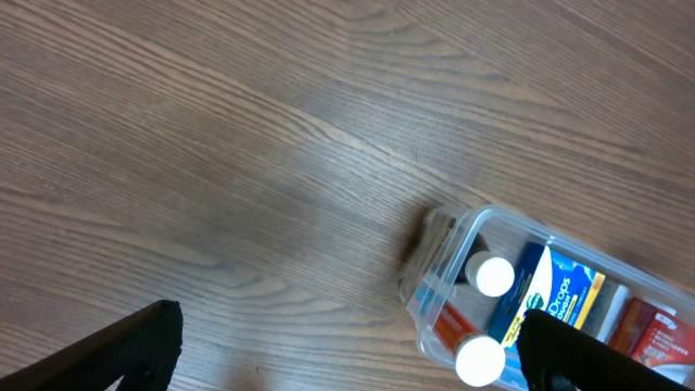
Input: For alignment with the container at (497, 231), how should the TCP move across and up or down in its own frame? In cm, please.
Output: 15.9 centimetres to the right, then 12.7 centimetres down.
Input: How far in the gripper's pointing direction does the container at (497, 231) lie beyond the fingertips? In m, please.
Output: 0.252 metres.
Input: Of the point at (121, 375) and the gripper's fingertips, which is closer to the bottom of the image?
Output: The point at (121, 375).
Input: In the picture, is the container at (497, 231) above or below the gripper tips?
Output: Above.
